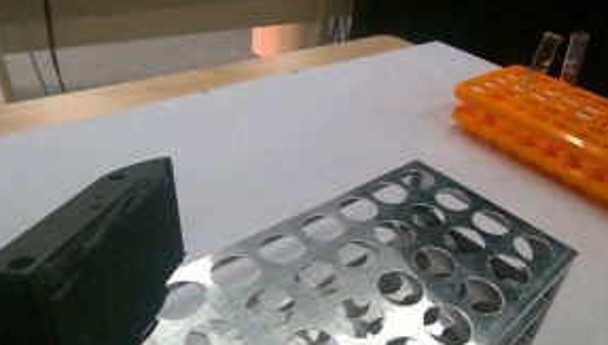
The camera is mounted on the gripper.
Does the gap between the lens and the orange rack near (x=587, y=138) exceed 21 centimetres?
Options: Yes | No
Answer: Yes
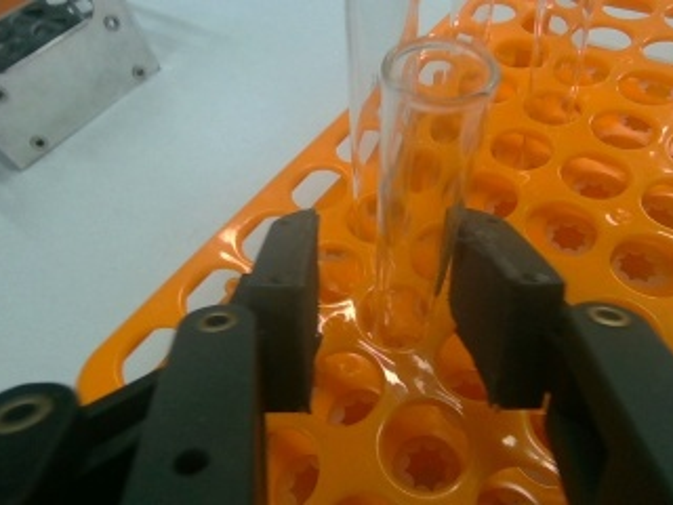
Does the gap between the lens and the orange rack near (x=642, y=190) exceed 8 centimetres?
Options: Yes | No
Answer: Yes
